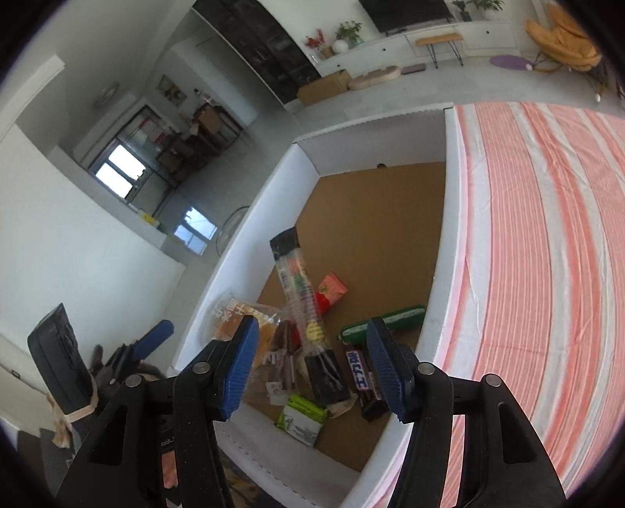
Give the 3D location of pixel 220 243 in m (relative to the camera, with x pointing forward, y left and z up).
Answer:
(1.942, 0.747, 0.130)

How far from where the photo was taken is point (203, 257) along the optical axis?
1991 mm

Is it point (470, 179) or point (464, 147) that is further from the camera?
point (464, 147)

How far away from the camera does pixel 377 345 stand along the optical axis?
3.74 inches

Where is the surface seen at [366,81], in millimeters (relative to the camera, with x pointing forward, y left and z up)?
(1966, -607, 1860)

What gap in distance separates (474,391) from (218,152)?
14.408 ft

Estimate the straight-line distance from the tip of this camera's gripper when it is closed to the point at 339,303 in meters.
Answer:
0.177

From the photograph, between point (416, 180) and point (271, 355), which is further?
point (416, 180)

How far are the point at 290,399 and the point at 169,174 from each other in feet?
16.691

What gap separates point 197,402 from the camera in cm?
5.7

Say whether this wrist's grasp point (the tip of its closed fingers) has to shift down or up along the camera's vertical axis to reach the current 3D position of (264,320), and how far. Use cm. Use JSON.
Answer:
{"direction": "down", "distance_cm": 3.6}

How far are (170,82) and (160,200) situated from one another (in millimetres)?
2410

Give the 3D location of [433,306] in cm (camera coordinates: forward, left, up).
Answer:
(13.9, -8.1, -3.1)

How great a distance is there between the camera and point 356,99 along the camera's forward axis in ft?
6.573

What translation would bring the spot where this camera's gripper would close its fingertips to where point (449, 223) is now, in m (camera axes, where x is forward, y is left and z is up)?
(0.029, -0.105, 0.063)

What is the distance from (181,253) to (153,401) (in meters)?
2.692

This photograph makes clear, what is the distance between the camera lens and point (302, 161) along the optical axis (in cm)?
45.0

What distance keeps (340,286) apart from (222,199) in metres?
2.473

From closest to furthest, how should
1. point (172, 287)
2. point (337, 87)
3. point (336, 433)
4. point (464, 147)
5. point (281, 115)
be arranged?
point (336, 433)
point (464, 147)
point (172, 287)
point (337, 87)
point (281, 115)

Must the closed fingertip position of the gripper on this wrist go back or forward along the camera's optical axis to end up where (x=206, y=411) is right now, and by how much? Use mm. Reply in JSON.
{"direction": "back", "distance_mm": 72}

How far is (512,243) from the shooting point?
0.660ft

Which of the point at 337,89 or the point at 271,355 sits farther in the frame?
the point at 337,89

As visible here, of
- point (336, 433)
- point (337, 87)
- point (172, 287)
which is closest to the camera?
point (336, 433)

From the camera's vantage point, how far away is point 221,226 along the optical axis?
2.112 meters

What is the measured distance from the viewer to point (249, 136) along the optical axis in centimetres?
336.7

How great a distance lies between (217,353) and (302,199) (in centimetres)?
40.3

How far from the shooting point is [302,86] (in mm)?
2644
